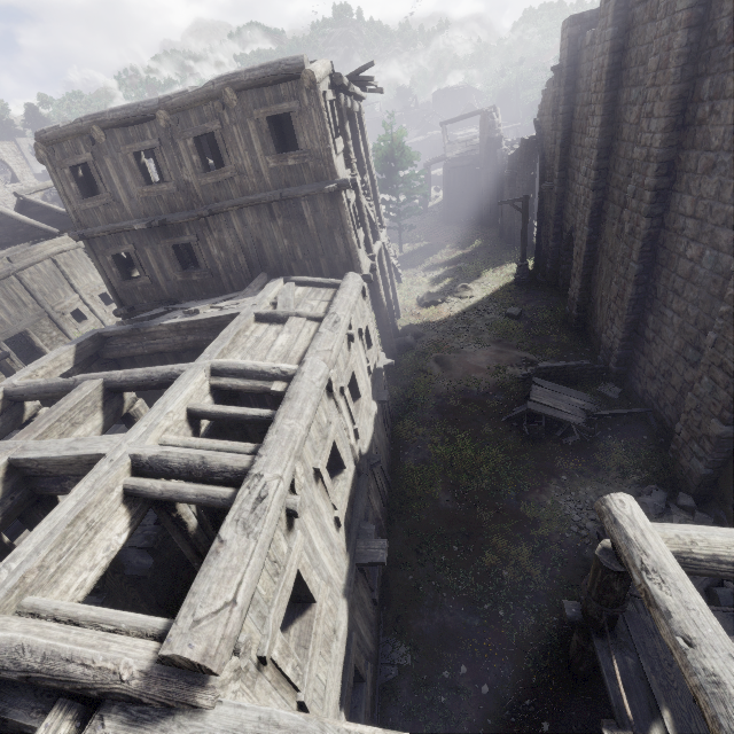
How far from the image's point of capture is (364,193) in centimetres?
1362

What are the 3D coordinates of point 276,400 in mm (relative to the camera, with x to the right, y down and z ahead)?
(-2499, 939, 10188)

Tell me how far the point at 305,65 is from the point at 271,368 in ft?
26.9

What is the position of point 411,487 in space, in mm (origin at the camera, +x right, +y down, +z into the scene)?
(1229, 3369, 10219)

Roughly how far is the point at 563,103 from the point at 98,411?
20.9 metres

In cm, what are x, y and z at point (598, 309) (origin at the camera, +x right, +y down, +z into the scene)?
(935, -234, 1485)

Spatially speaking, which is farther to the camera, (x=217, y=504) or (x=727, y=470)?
(x=727, y=470)

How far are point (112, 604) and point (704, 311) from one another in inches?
553

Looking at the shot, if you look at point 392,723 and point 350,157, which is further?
point 350,157

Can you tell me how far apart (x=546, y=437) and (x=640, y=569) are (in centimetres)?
913

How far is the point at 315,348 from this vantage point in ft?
22.2

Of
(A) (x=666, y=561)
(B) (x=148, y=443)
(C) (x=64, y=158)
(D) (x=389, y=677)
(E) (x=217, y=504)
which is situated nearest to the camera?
(A) (x=666, y=561)

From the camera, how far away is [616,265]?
39.8 feet

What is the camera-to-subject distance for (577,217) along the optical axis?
1655cm

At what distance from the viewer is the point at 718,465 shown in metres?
8.33

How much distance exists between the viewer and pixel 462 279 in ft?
77.0

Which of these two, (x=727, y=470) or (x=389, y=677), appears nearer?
(x=389, y=677)

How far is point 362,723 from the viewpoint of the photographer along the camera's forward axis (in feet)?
19.4

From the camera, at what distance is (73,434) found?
637cm

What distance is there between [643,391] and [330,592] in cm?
1157

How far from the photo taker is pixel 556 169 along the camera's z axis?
17812 mm

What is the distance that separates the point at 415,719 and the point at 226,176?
1380 cm

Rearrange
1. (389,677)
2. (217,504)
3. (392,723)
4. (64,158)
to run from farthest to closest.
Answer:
(64,158) → (389,677) → (392,723) → (217,504)
